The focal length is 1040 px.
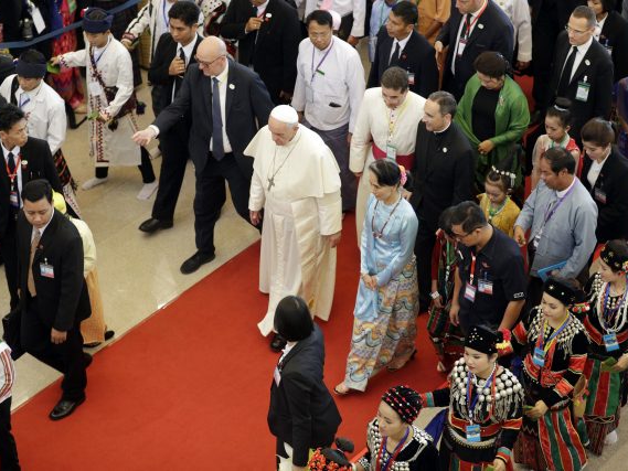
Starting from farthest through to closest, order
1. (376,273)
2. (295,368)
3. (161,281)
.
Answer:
(161,281) > (376,273) > (295,368)

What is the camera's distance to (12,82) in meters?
7.43

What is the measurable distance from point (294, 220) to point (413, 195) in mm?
806

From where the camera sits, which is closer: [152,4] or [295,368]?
[295,368]

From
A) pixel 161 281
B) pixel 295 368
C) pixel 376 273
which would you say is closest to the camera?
pixel 295 368

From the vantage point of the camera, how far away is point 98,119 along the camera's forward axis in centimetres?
803

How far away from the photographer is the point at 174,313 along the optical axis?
7254mm

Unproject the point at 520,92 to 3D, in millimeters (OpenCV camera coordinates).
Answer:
(1394, -969, 7072)

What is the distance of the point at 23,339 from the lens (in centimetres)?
621

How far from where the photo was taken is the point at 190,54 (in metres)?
7.67

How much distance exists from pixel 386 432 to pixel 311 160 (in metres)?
2.29

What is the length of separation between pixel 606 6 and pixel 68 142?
15.3 feet

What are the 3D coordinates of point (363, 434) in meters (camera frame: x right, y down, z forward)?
(0.30, 1.19, 6.25)

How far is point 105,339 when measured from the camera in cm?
699

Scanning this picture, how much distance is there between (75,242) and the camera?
593 centimetres

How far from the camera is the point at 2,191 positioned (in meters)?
6.80

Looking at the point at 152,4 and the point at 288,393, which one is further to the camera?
the point at 152,4

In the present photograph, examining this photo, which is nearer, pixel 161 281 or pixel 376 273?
pixel 376 273

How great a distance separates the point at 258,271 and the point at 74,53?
7.43ft

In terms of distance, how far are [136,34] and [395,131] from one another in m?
2.61

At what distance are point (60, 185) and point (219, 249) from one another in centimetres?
150

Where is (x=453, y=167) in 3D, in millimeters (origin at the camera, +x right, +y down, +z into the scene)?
(874, -430, 6574)

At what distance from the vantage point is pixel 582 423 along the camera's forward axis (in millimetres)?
5776
